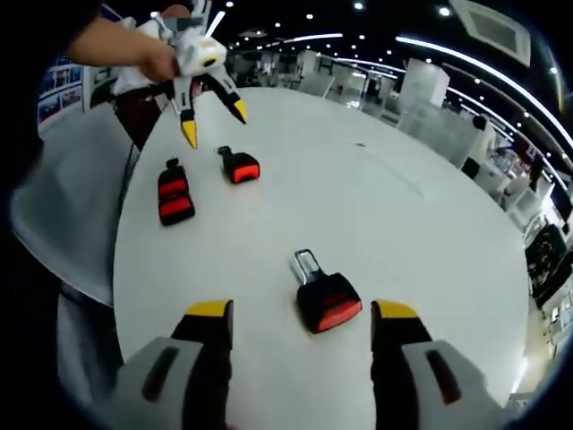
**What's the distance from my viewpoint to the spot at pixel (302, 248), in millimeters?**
227

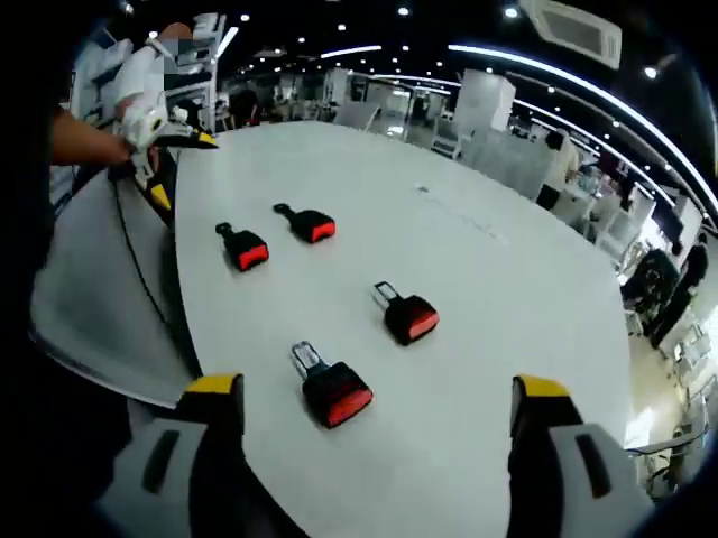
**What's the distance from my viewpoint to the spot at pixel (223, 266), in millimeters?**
278

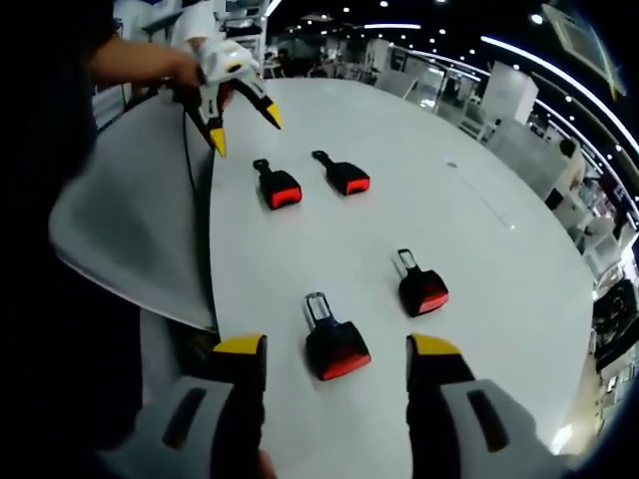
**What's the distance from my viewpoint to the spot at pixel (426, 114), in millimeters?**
971

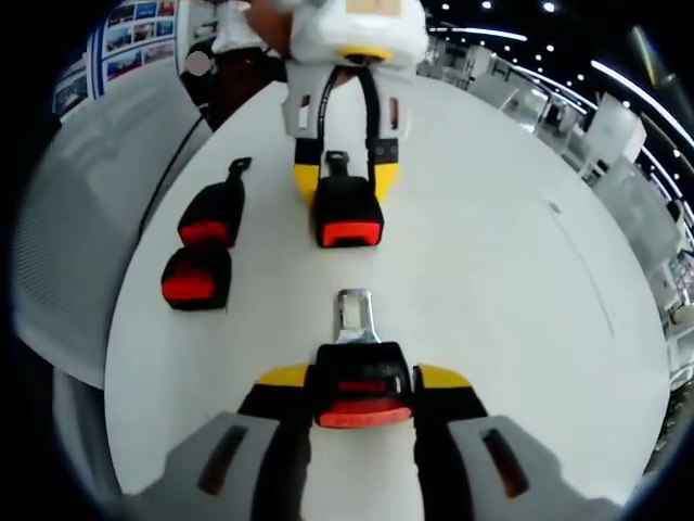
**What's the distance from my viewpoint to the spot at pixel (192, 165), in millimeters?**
249

